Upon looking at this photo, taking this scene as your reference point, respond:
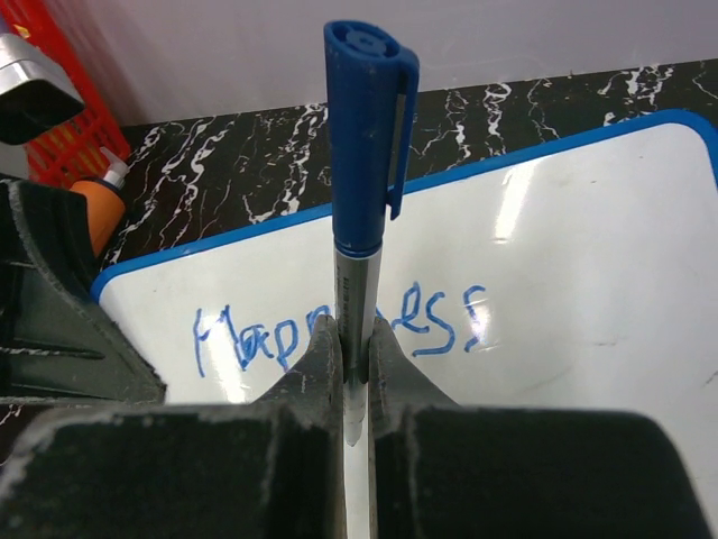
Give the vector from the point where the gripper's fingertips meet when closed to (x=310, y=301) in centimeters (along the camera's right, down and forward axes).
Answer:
(-2.3, -0.7, 5.3)

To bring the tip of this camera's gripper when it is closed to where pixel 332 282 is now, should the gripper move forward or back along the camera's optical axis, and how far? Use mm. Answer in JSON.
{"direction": "forward", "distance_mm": 51}

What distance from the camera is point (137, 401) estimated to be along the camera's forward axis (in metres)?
0.210

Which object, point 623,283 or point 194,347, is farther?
point 194,347

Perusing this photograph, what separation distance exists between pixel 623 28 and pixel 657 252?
1.156 ft

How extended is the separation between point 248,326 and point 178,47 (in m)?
0.456

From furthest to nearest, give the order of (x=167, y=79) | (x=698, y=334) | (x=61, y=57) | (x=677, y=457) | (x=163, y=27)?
(x=167, y=79), (x=163, y=27), (x=61, y=57), (x=698, y=334), (x=677, y=457)

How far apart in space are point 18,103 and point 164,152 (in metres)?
0.396

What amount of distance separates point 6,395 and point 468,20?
0.475 m

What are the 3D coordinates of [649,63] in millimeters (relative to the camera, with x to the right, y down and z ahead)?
(290, -214, 440)

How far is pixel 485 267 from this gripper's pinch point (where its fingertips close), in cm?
7.3

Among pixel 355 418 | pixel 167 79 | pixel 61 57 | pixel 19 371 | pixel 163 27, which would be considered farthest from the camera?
pixel 167 79

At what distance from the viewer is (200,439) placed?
0.033 meters

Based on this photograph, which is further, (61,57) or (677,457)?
(61,57)

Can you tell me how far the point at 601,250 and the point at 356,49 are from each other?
0.161 meters

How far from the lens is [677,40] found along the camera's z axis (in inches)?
16.54

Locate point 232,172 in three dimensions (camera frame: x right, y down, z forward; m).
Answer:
(-0.150, -0.117, 0.503)

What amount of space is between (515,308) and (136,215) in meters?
0.458

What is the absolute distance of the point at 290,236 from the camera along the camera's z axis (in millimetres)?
201

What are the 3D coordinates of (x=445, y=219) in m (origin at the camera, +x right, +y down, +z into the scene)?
(0.036, -0.024, 0.193)

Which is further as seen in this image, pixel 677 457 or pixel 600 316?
pixel 600 316

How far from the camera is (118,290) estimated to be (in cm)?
21.4

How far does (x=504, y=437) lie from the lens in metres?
0.033

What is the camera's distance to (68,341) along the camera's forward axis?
0.203 meters

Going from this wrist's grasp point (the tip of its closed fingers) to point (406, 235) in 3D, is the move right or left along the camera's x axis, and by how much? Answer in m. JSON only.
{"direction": "right", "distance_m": 0.021}

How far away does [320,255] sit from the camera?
200 mm

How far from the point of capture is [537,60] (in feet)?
1.501
